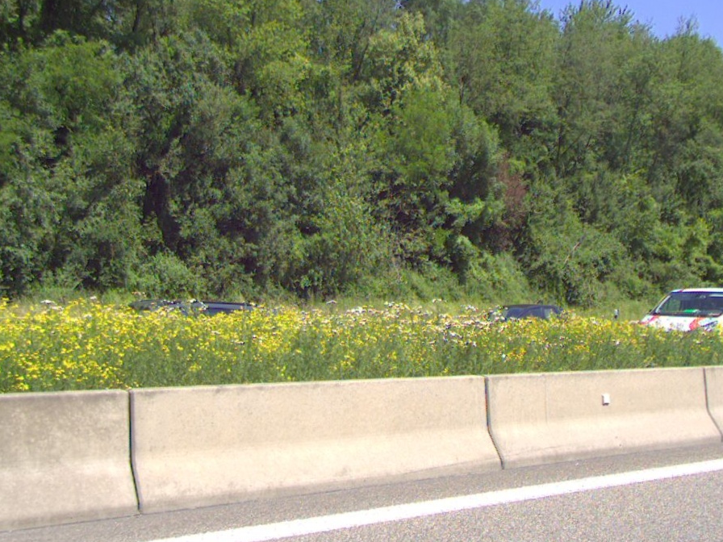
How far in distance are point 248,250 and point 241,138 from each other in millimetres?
5558

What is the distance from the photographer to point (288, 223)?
37582 millimetres

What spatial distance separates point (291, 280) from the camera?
38.2 m

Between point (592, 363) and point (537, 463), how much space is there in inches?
84.4

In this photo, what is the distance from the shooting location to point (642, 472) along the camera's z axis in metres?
7.38

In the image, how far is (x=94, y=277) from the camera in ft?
105

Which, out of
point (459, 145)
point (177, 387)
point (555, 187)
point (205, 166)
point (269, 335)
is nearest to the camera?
point (177, 387)

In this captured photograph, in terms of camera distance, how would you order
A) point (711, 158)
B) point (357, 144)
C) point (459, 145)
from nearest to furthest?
point (357, 144), point (459, 145), point (711, 158)

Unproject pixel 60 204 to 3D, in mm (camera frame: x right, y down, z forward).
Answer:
(-12598, -2688, 32133)

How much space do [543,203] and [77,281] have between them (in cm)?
3103

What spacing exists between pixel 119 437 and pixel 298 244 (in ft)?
105

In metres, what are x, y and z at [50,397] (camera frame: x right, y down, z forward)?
(-2.12, 0.83, 5.19)

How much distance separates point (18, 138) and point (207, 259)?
9.46 metres

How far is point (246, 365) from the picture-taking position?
21.5ft

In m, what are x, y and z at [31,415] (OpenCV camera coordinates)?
(-2.22, 0.94, 5.10)

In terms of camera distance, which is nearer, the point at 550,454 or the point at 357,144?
the point at 550,454

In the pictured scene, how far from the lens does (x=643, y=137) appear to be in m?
83.1

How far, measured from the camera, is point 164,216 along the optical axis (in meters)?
37.4

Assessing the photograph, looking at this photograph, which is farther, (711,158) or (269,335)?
(711,158)

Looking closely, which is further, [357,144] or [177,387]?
[357,144]

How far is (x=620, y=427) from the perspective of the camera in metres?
8.57

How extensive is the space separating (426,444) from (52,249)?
2905 cm

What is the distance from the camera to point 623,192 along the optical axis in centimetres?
6392
